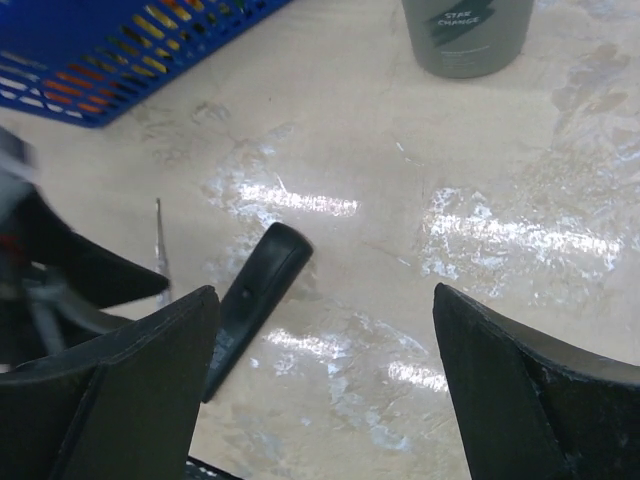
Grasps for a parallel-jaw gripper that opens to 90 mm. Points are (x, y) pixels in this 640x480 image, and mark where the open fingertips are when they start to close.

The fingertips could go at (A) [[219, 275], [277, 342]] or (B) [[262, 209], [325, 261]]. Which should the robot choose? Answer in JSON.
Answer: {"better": "A", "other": "off_balance"}

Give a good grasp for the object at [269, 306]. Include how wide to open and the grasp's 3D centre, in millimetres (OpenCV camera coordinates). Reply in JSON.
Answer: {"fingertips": [[228, 270], [286, 323]], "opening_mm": 78, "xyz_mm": [-67, 46, 367]}

